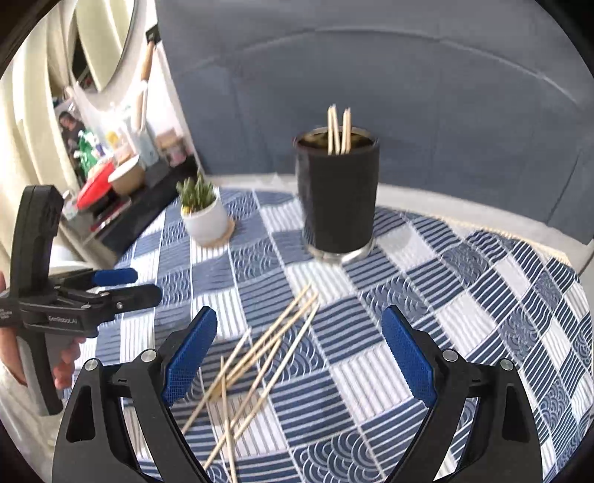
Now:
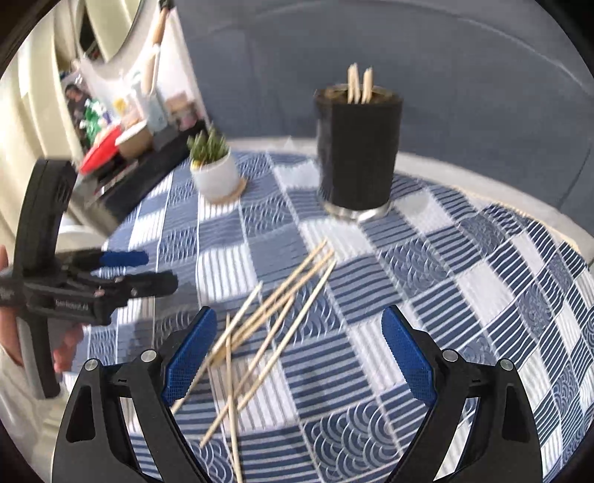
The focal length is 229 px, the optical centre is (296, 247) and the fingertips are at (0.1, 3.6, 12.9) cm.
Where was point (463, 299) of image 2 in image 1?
[443, 333]
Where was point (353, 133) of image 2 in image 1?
[331, 183]
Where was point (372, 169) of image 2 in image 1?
[352, 215]
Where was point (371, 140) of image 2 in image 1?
[349, 188]
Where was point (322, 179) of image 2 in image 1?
[305, 221]
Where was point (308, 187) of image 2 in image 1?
[293, 229]
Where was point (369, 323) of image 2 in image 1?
[350, 361]
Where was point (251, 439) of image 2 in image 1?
[247, 464]
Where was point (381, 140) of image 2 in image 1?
[359, 188]
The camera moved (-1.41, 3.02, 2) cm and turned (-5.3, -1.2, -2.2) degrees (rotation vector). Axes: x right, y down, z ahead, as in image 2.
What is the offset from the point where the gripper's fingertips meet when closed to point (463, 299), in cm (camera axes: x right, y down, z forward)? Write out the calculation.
In image 1: (443, 333)
Lens distortion: too large to triangulate
Depth by eye ≈ 21.0 cm
Right of the camera ≈ 19.5 cm
Down from the camera ≈ 6.1 cm
Offset = (right, down, depth) − fingertips = (19.5, 6.1, 21.0) − (0.1, 3.6, 12.9) = (19.4, 2.5, 8.1) cm
If I closed now, would that point be between the fingertips? no
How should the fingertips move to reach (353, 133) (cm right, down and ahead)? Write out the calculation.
In image 1: (331, 183)
Lens distortion: too large to triangulate
Depth by eye ≈ 21.4 cm
Right of the camera ≈ 6.0 cm
Down from the camera ≈ -12.0 cm
Offset = (right, down, depth) − fingertips = (6.0, -12.0, 21.4) − (0.1, 3.6, 12.9) = (5.9, -15.6, 8.5) cm
If I closed now, would that point be between the fingertips? no
